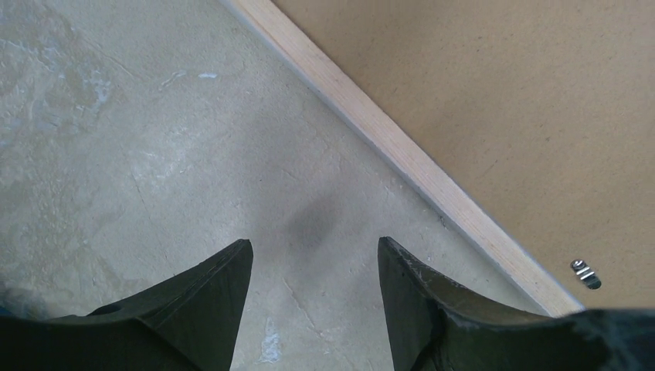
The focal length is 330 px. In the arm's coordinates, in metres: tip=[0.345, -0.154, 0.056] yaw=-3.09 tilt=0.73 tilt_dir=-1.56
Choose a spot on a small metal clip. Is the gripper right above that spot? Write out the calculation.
Small metal clip: at (581, 268)
Where the gripper would land: (315, 225)
Gap right in the picture ≈ 0.166 m
Gap up in the picture ≈ -0.030 m
Picture right, in the arm's axes = (cos(yaw), sin(yaw)) = (cos(-3.09), sin(-3.09)) = (-0.999, -0.052)
Picture up, in the arm's axes = (-sin(yaw), cos(yaw)) = (0.052, -0.999)
Move = gap right * picture right + gap up * picture up = 0.166 * (-0.999, -0.052) + (-0.030) * (0.052, -0.999) = (-0.167, 0.021) m
New position = tip + move = (0.345, -0.154) + (-0.167, 0.021) = (0.178, -0.133) m
Distance to move = sqrt((-0.167)^2 + 0.021^2) = 0.168 m
Lined up (within 0.02 m)? 0.168 >= 0.02, so no
